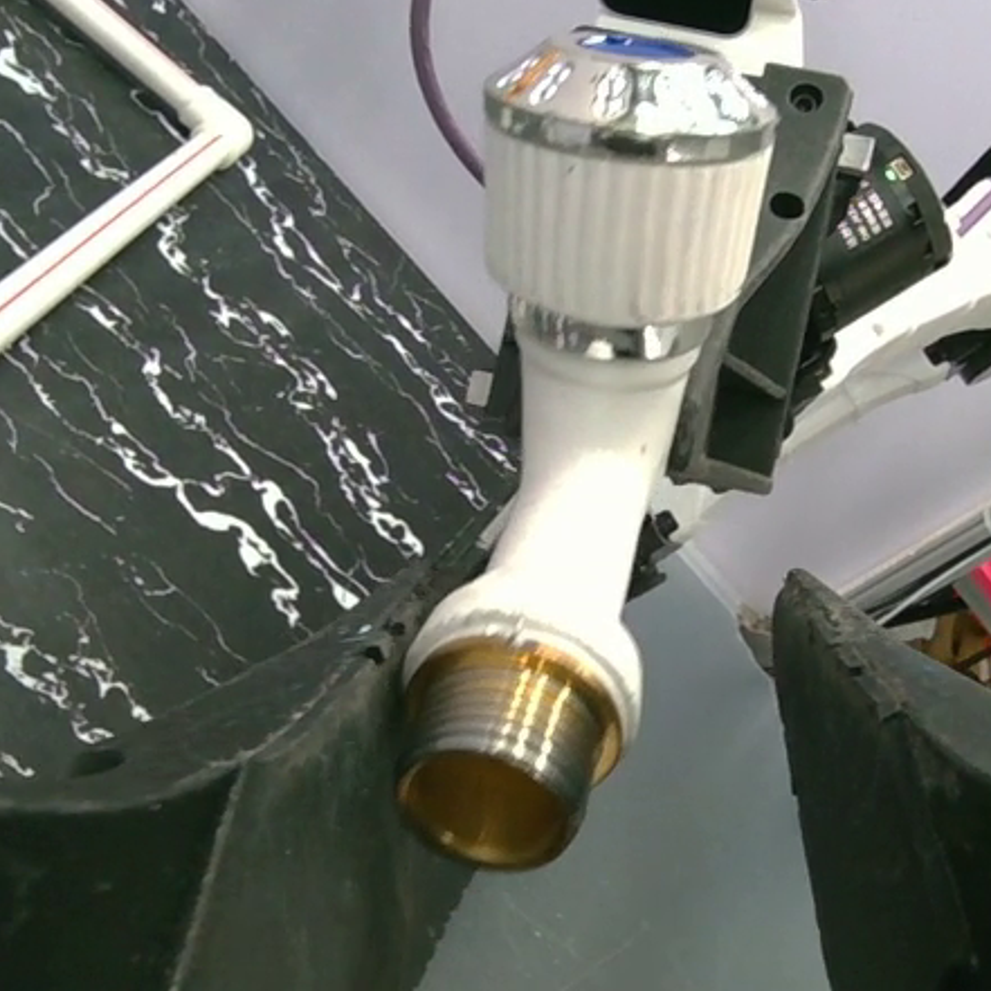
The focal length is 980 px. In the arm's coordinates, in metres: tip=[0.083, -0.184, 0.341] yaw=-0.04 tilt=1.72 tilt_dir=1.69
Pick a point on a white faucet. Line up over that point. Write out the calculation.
White faucet: at (589, 482)
Where the gripper would land: left of the picture
Gap right in the picture ~ -0.019 m, after correcting for the viewing angle (in raw pixels, the point is right of the landing spot)
Gap up in the picture ~ -0.004 m
Picture right, in the arm's axes = (cos(yaw), sin(yaw)) = (cos(-0.04), sin(-0.04)) = (0.999, -0.040)
Picture up, in the arm's axes = (-sin(yaw), cos(yaw)) = (0.040, 0.999)
Move = gap right * picture right + gap up * picture up = -0.019 * (0.999, -0.040) + (-0.004) * (0.040, 0.999) = (-0.019, -0.003) m
Goal = tip + move = (0.083, -0.184) + (-0.019, -0.003) = (0.064, -0.187) m
Distance to move = sqrt((-0.019)**2 + (-0.003)**2) = 0.019 m
Already lined up (within 0.02 m)? 0.019 < 0.02, so yes
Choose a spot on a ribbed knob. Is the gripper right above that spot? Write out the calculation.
Ribbed knob: at (630, 234)
Where the gripper would land: left of the picture
Gap right in the picture ~ -0.039 m, after correcting for the viewing angle (in raw pixels, the point is right of the landing spot)
Gap up in the picture ~ 0.004 m
Picture right, in the arm's axes = (cos(yaw), sin(yaw)) = (cos(-0.04), sin(-0.04)) = (0.999, -0.040)
Picture up, in the arm's axes = (-sin(yaw), cos(yaw)) = (0.040, 0.999)
Move = gap right * picture right + gap up * picture up = -0.039 * (0.999, -0.040) + 0.004 * (0.040, 0.999) = (-0.039, 0.006) m
Goal = tip + move = (0.083, -0.184) + (-0.039, 0.006) = (0.044, -0.178) m
Distance to move = sqrt((-0.039)**2 + 0.006**2) = 0.039 m
Lined up (within 0.02 m)? 0.039 >= 0.02, so no
